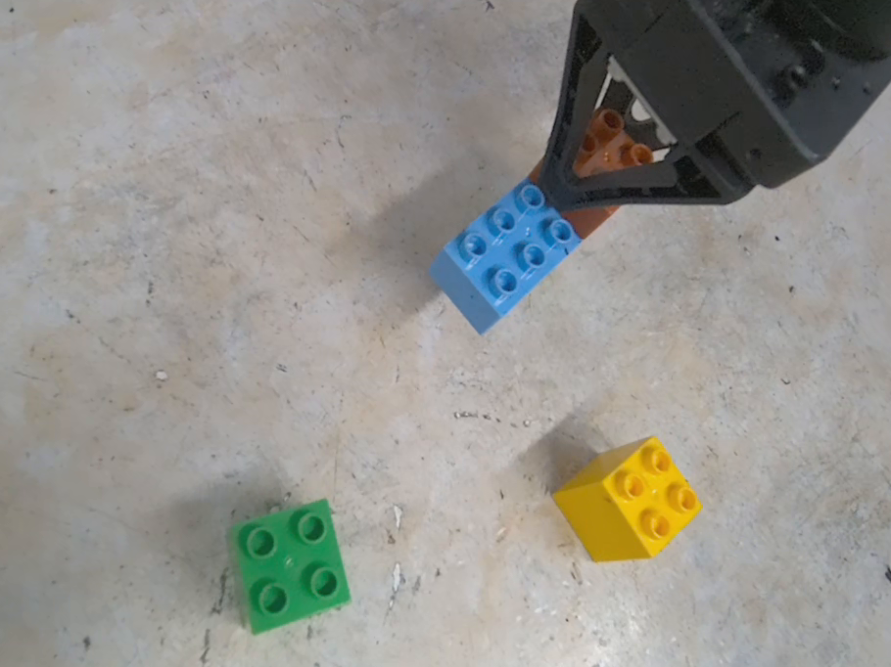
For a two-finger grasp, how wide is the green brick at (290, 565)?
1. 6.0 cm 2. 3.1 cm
2. 3.1 cm
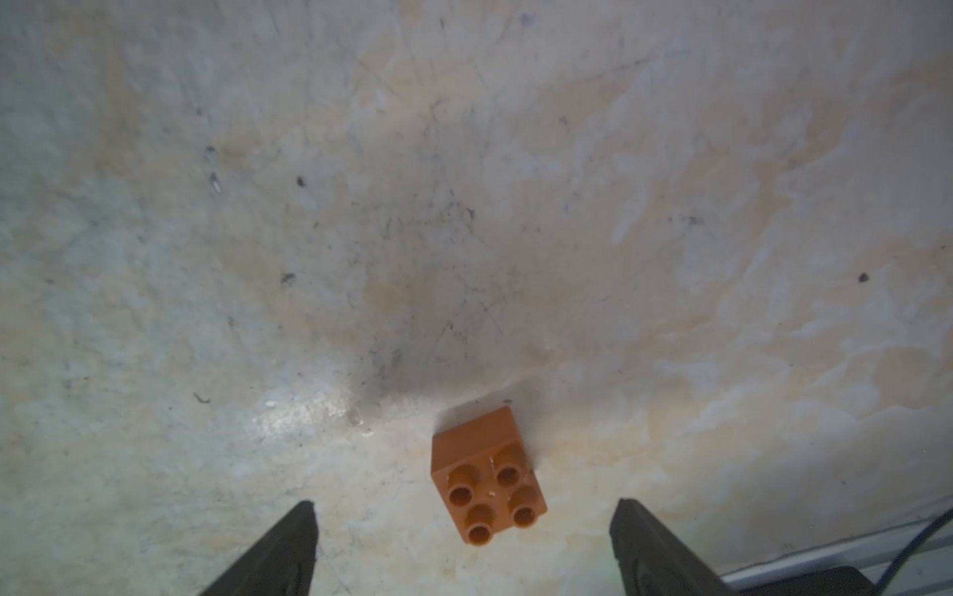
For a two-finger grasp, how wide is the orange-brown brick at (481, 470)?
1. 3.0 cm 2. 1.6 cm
1. 3.0 cm
